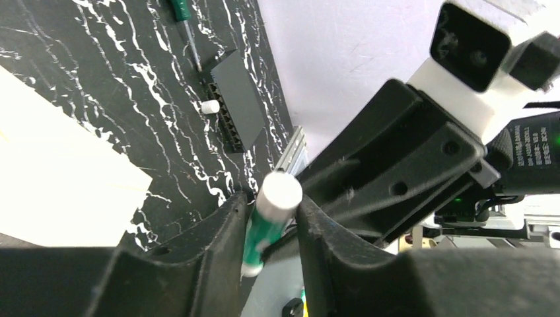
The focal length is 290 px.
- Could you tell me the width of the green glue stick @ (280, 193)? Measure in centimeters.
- 1.7cm.
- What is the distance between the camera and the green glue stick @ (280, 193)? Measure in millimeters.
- 129mm.
